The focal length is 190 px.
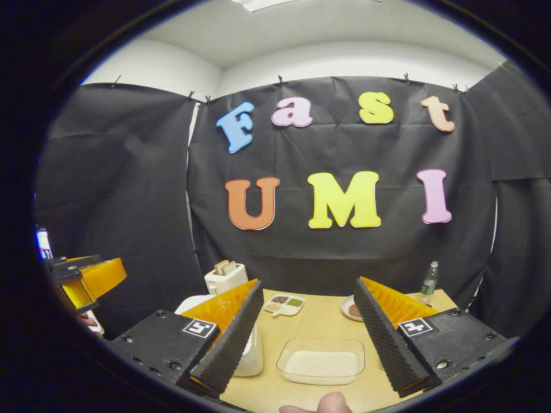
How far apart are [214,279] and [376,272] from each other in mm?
744

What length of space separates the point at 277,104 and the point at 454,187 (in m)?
1.14

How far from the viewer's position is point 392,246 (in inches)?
28.56

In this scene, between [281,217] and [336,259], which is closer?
[336,259]

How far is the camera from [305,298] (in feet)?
2.45

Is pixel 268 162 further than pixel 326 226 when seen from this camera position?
Yes

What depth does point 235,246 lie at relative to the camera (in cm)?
100.0

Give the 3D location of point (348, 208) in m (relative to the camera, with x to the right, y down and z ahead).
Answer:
(0.348, 0.010, 0.832)

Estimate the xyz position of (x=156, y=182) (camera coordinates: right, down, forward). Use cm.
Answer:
(-68.1, -15.2, 87.8)

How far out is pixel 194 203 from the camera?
1.05 m

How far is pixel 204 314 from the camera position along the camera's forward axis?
0.09 metres

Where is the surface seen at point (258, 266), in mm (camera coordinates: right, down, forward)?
(-100, 366, 953)

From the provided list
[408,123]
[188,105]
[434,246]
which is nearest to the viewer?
[434,246]

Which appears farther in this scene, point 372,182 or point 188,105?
point 188,105

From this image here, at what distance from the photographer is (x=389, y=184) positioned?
0.76 meters

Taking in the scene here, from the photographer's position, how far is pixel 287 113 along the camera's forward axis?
3.084ft

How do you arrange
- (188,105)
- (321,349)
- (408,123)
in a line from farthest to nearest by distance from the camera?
(188,105) → (408,123) → (321,349)

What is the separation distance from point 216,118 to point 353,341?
1.47 metres

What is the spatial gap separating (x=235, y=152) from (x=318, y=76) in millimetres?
874

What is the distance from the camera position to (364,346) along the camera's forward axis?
14.17 inches

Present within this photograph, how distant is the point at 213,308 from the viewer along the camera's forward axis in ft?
0.31

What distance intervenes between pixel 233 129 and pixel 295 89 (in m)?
0.48

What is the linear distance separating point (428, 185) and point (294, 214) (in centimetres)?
70.8
